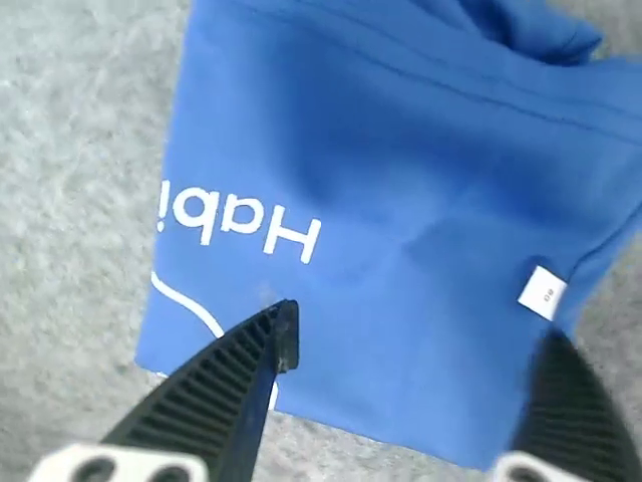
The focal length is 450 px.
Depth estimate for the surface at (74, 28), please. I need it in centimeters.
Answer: 16 cm, roughly.
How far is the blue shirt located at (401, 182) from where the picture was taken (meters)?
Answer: Roughly 0.16 m.
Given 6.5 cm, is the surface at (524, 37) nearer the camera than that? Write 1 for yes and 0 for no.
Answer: 0
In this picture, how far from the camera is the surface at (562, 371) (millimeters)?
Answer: Somewhere near 97 mm.
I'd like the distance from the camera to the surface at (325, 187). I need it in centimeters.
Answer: It's about 17 cm away.
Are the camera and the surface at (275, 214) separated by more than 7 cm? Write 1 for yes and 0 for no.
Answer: 1
